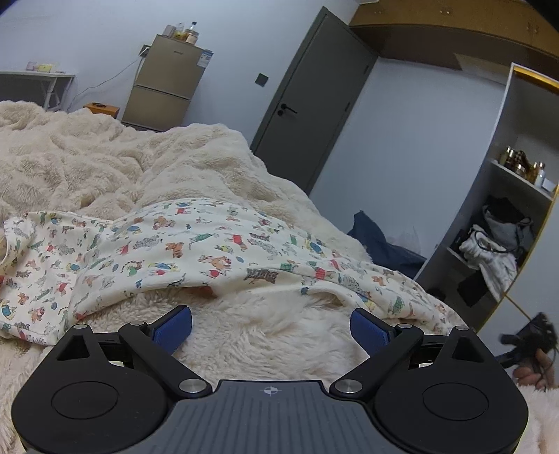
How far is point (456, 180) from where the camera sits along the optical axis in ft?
4.92

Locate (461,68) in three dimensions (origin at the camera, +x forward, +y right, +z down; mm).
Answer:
(1345, 1584, -1516)

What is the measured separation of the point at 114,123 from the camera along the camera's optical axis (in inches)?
34.99

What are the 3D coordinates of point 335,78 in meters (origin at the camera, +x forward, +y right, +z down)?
(2.041, 0.606, -1.618)

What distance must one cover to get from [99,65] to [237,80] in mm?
1105

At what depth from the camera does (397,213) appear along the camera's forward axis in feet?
6.19

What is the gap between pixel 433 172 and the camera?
1654 mm

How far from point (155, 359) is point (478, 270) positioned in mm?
1375

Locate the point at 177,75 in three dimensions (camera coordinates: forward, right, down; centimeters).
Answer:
(124.1, -55.9, -103.7)

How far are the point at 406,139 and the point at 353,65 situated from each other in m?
0.96

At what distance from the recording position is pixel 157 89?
1.24m

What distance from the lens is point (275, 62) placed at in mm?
1792

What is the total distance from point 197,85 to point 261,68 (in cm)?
75.2

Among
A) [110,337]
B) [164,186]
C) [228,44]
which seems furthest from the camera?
[228,44]

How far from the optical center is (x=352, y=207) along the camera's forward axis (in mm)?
2256

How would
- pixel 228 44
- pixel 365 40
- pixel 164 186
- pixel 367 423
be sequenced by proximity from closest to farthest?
1. pixel 367 423
2. pixel 164 186
3. pixel 228 44
4. pixel 365 40

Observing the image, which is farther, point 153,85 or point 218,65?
point 218,65

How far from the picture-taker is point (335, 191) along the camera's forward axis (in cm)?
244.1

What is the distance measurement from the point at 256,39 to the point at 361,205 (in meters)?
1.68

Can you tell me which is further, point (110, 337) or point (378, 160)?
point (378, 160)

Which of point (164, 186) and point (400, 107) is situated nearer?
point (164, 186)

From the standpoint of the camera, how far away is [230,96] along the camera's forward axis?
1826 mm

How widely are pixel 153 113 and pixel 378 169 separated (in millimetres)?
1794
